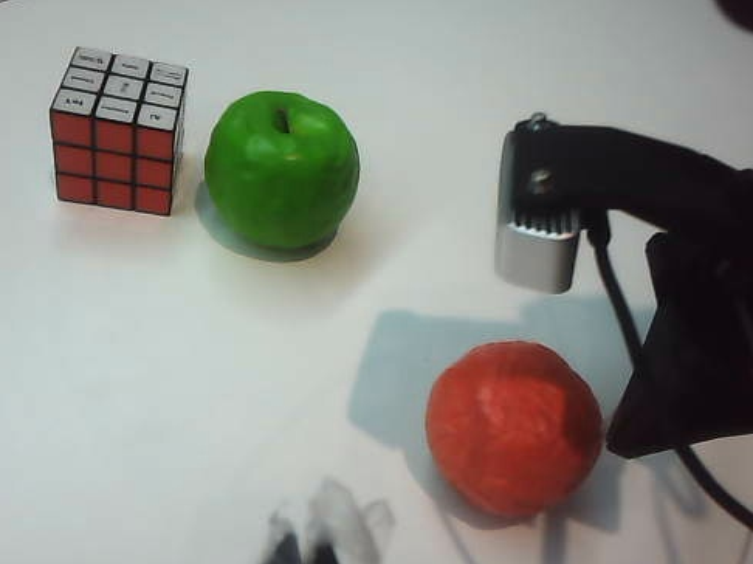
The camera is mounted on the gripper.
Question: A hand sweeping in sideways from the right side of the frame would come level with which one first, the apple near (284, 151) or the wrinkled orange-red fruit near (515, 420)?
Answer: the wrinkled orange-red fruit

Question: Which side of the apple, left or right in the image, would need padding to protect it from a sideways knock against the cube near (118, 104)?
Answer: left

Question: Was the camera aimed too far left to have the cube near (118, 104) centred?
Answer: no

Question: If the wrist turned the camera away from the wrinkled orange-red fruit near (515, 420), would it be turning left or right?
Answer: left

